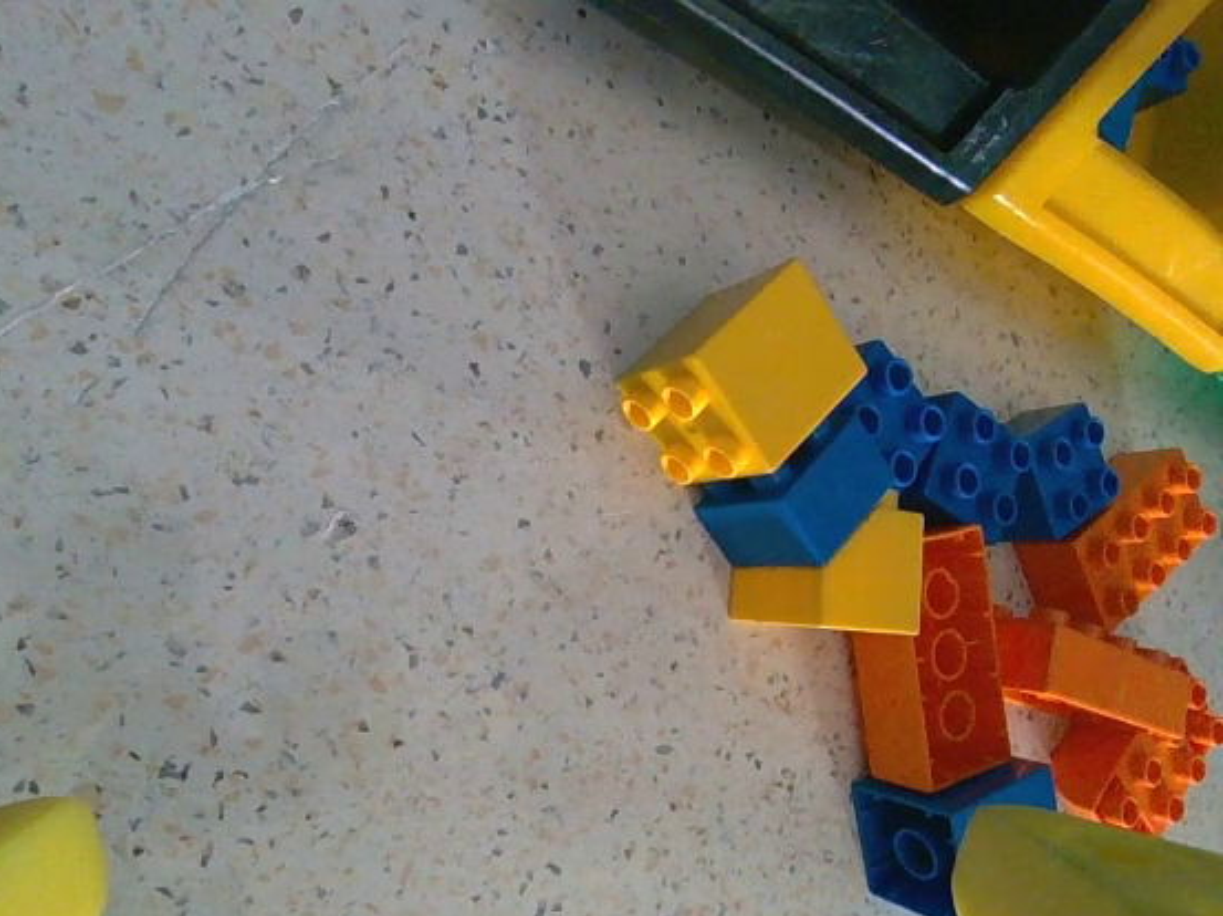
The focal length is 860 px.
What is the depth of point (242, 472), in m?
0.17
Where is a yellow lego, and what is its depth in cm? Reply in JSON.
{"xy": [733, 388], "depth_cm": 18.0}
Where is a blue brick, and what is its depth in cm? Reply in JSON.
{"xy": [792, 518], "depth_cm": 18.7}
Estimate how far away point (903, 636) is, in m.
0.21
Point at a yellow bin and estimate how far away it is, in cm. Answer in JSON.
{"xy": [1126, 222], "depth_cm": 22.4}
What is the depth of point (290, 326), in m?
0.17
